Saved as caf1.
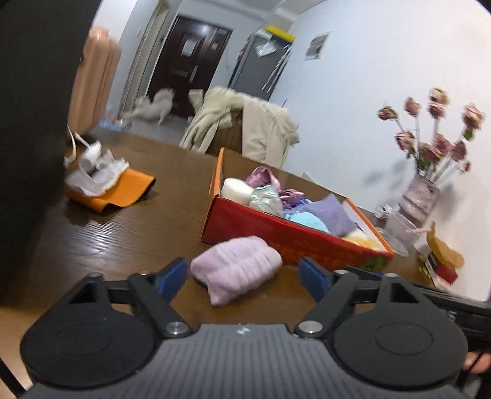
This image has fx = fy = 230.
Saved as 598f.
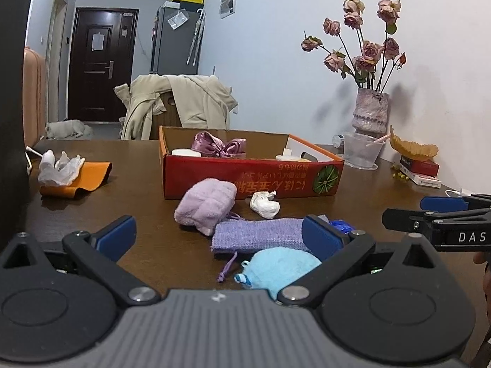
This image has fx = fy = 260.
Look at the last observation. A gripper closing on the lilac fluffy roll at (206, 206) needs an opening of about 5.9 centimeters.
